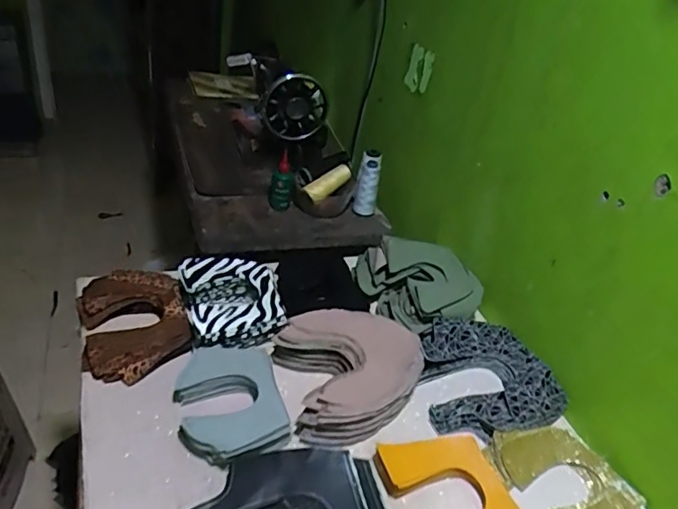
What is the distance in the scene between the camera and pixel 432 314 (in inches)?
30.86

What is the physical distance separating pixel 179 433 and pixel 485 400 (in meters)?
0.383

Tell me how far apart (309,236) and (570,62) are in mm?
518

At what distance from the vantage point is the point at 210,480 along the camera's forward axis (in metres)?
0.587

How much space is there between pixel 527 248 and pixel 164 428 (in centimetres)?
54.5

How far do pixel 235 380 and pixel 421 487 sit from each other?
0.255 meters

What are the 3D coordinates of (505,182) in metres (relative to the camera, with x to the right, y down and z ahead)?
(0.251, -0.109, 0.817)

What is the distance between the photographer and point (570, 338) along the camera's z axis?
0.722 meters

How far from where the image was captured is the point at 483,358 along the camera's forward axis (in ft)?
2.562

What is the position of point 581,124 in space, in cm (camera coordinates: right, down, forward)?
(30.1, -16.2, 67.3)

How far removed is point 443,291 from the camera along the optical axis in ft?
2.692

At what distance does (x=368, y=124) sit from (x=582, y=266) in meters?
0.636

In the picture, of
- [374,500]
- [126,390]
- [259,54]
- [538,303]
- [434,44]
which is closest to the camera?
[374,500]

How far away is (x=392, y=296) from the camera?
0.829m

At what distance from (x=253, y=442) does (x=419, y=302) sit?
1.013ft

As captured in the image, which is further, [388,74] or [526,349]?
[388,74]

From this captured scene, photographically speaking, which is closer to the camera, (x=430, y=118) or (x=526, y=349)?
(x=526, y=349)

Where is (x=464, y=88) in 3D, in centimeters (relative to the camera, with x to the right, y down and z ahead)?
(21.3, -28.1, 92.0)

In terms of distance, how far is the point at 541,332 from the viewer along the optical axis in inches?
30.20

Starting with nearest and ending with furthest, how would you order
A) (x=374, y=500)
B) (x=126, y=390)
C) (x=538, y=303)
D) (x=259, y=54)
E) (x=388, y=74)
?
(x=374, y=500)
(x=126, y=390)
(x=538, y=303)
(x=388, y=74)
(x=259, y=54)

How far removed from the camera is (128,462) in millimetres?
596

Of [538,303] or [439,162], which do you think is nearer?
[538,303]

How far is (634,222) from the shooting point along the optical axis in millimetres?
617
